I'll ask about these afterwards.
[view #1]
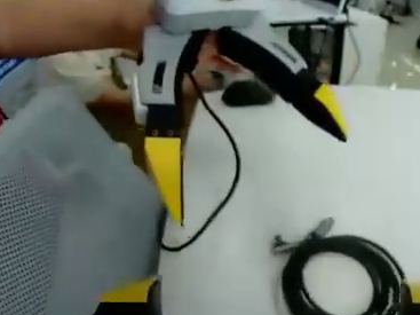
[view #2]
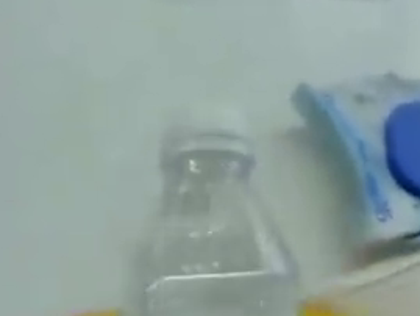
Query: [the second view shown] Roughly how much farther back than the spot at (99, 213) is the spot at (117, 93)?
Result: 55 millimeters
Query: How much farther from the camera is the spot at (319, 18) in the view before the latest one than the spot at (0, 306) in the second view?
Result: 287 millimeters
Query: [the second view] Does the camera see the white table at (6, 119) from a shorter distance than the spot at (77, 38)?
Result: yes
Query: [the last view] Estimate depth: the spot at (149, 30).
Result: 280 millimeters
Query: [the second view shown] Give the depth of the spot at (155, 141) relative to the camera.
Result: 207 millimeters
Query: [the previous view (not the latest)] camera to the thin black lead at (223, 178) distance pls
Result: 302 millimeters
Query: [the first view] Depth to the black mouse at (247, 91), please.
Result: 426 millimeters
